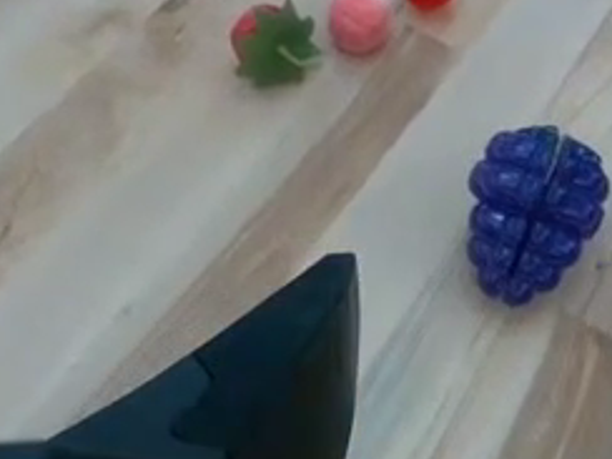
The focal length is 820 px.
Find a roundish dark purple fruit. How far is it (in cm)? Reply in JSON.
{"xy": [538, 181], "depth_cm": 28.0}
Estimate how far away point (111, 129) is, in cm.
33.8
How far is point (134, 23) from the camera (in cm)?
36.9
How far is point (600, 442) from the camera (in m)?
0.28
